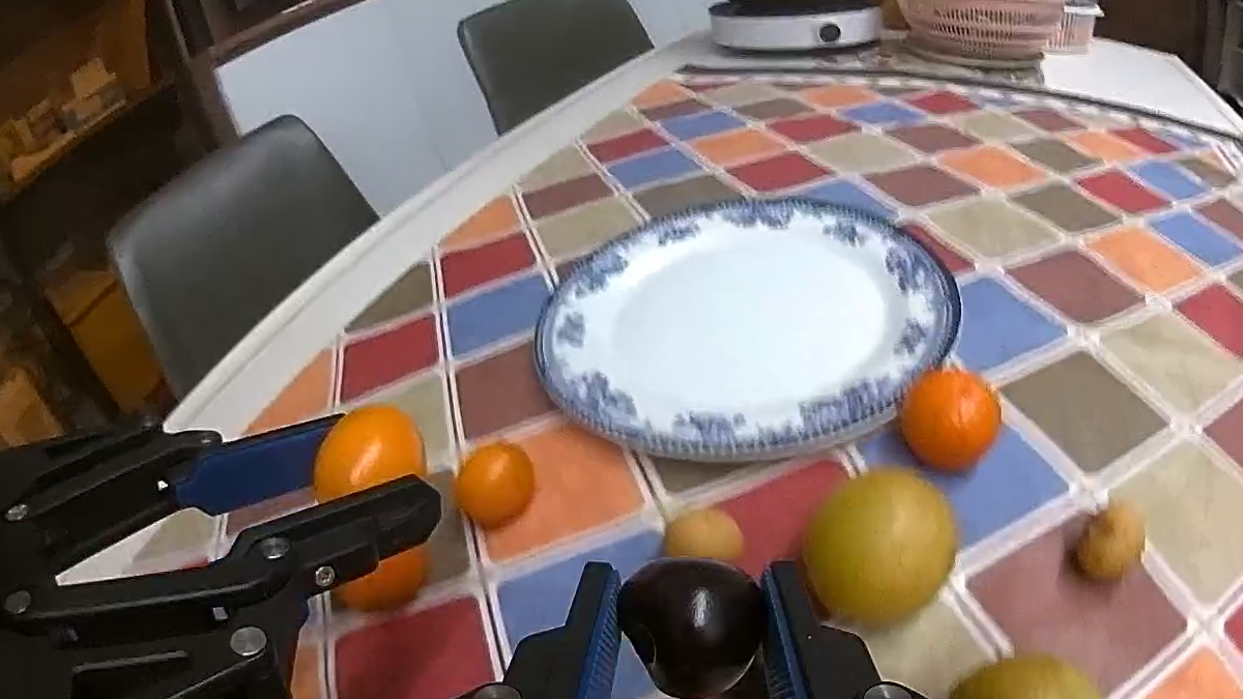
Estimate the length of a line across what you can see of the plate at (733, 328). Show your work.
True size ≈ 21.1 cm
Edge pixels: (535, 343), (958, 316)
Size in pixels = √((958 - 535)² + (343 - 316)²) = 424 px
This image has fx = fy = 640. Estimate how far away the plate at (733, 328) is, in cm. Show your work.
Depth = focal length · true size / size in pixels = 640 · 21.1 / 424 = 31.8 cm
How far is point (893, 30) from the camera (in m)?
0.836
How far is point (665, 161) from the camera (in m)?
0.514
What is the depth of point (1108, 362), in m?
0.268
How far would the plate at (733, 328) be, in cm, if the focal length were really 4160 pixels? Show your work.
Depth = focal length · true size / size in pixels = 4160 · 21.1 / 424 = 207.0 cm
